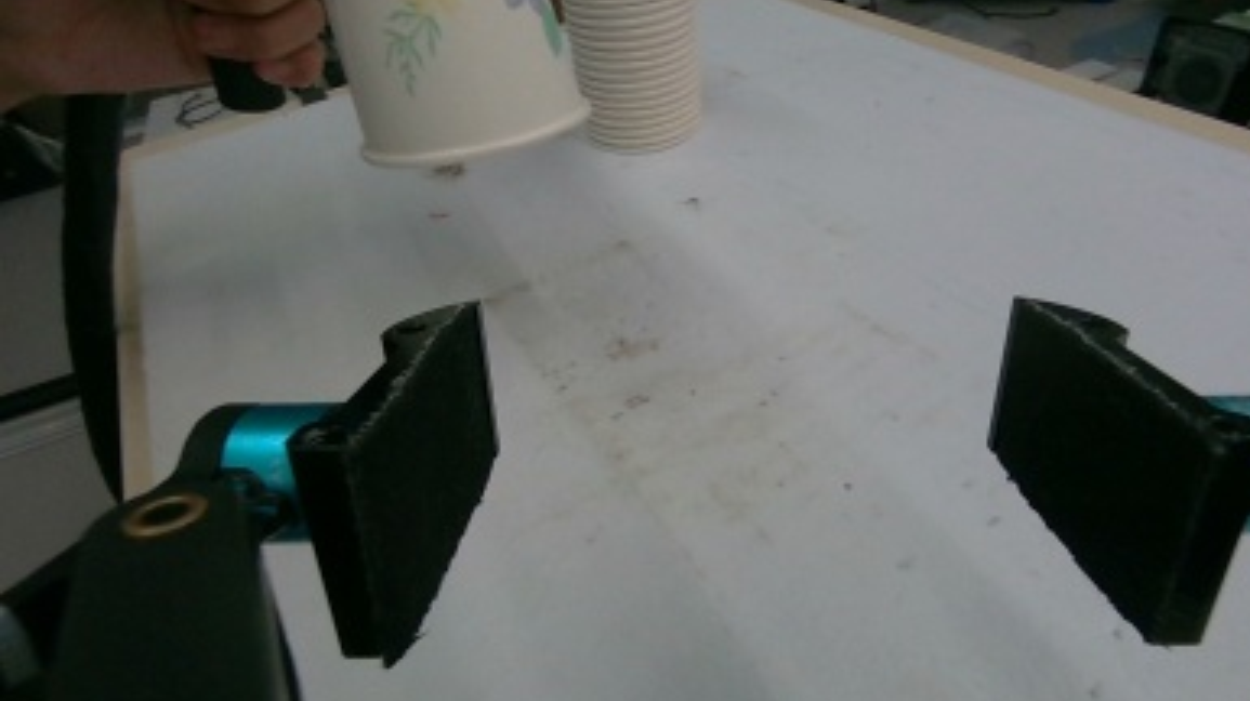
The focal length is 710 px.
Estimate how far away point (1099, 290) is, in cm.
28.9
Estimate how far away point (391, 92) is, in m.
0.190
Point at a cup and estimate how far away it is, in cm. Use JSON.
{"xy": [456, 60], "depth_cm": 18.5}
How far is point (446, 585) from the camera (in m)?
0.214
